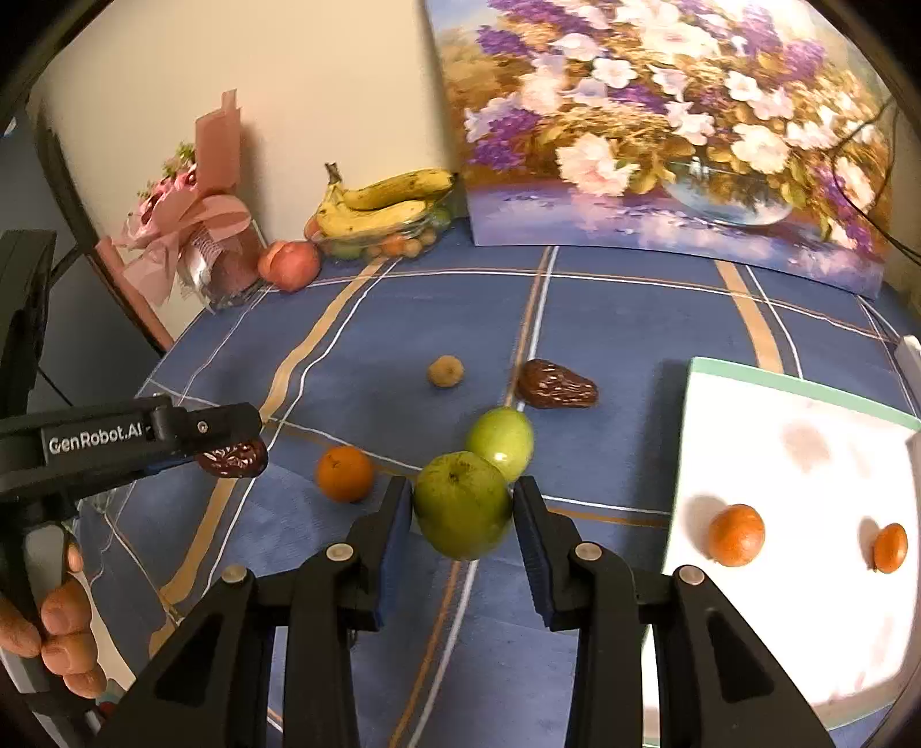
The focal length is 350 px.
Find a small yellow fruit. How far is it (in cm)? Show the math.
Position in the image: (446, 370)
Edges: (427, 371), (463, 371)
Apparent size = 463 − 427 = 36 px
True size ≈ 2.7 cm
Distance from the camera = focal length × true size / apparent size = 350 × 2.7 / 36 = 26.3 cm
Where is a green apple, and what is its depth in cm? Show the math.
Position in the image: (461, 502)
Edges: (418, 520), (507, 491)
Apparent size = √((507 − 418)² + (520 − 491)²) = 94 px
True size ≈ 3.1 cm
Distance from the camera = focal length × true size / apparent size = 350 × 3.1 / 94 = 11.5 cm
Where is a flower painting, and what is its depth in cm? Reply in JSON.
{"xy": [669, 172], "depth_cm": 26.5}
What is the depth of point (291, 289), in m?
0.447
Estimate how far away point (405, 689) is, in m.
0.142
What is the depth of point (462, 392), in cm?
26.5
